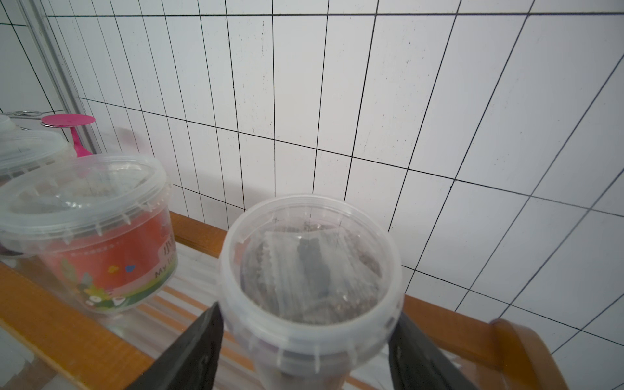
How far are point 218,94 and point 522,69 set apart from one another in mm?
406

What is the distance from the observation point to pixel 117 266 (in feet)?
0.369

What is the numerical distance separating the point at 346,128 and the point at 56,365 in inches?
12.69

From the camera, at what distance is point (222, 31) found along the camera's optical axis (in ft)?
1.085

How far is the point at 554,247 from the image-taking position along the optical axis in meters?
0.266

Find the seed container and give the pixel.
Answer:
[311,259]

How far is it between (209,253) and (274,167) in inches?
10.01

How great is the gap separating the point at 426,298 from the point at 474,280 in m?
0.080

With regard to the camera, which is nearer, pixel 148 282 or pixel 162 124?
pixel 148 282

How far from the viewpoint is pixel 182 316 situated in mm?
126

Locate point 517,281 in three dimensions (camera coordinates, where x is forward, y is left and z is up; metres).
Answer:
(0.302, -0.298, -0.112)

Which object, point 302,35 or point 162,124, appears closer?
point 302,35

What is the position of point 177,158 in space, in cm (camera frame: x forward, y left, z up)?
(50.7, 29.2, 8.0)

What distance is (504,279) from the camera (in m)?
0.308

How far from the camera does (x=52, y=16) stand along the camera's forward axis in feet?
1.596

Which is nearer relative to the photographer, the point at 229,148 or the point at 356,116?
the point at 356,116

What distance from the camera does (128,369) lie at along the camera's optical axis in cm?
10.1

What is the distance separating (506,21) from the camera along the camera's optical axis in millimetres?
208
